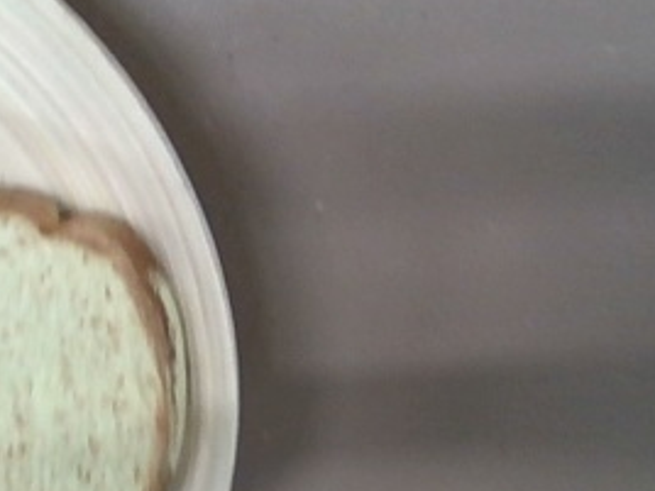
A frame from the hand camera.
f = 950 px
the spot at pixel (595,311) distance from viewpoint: 0.299 meters
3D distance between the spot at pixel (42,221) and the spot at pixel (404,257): 0.111 meters
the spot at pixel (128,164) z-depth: 0.250 meters
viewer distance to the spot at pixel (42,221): 0.247 meters
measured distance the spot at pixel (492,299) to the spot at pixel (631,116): 0.067 meters
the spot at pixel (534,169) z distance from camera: 0.288 meters
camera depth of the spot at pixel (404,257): 0.295 meters
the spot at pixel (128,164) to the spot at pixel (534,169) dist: 0.120 meters
